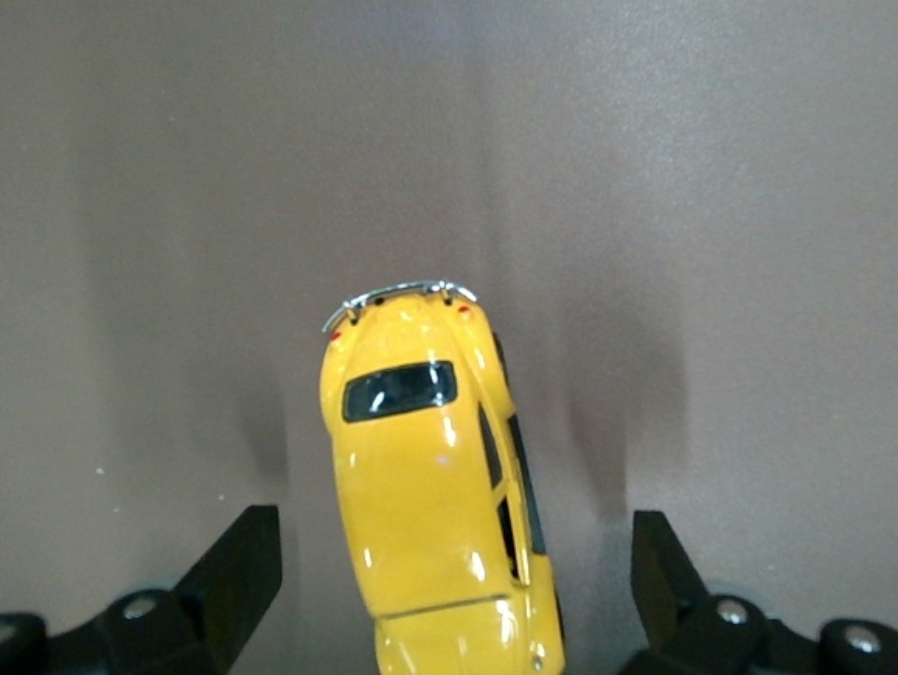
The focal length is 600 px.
the yellow beetle car at (437,490) above/below tool axis (wrist cam)	2.4cm up
side offset the yellow beetle car at (437,490)	0.3cm left
